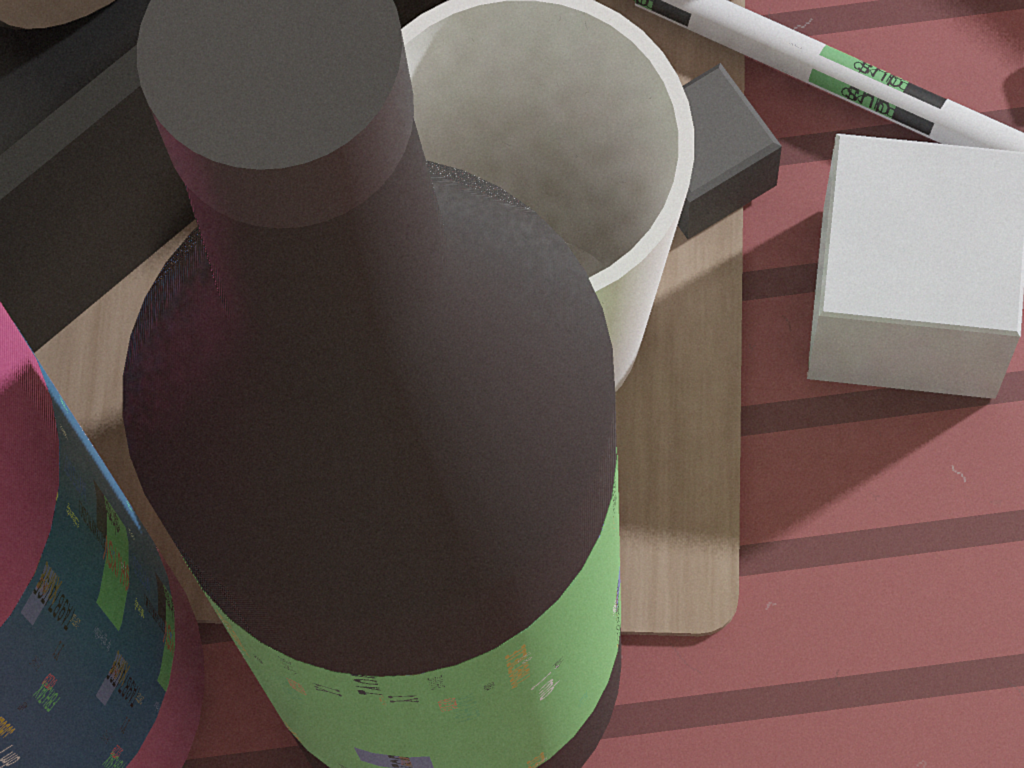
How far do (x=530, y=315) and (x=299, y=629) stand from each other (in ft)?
0.211

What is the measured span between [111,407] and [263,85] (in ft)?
1.041

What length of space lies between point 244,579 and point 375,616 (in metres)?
0.020

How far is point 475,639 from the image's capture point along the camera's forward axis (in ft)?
1.367

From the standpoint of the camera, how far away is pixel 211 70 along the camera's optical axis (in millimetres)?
296

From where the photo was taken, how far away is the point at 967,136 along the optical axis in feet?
1.989

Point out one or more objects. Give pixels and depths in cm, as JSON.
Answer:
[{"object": "block", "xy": [919, 267], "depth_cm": 56.3}, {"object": "cube", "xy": [725, 152], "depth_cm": 59.0}]

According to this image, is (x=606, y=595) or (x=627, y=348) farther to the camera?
(x=627, y=348)

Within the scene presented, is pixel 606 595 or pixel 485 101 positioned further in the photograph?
pixel 485 101

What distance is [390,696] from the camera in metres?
0.441

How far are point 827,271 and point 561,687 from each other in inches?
4.96

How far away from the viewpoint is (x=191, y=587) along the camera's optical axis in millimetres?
589

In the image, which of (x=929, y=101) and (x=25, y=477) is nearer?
(x=25, y=477)

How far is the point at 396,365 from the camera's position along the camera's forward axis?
13.95 inches

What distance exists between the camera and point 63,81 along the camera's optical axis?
63.1 cm

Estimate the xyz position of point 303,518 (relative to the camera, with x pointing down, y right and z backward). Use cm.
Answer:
(1.9, -3.0, -37.6)

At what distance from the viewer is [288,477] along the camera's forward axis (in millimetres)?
370

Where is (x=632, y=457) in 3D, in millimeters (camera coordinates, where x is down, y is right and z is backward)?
(17, 27, -594)
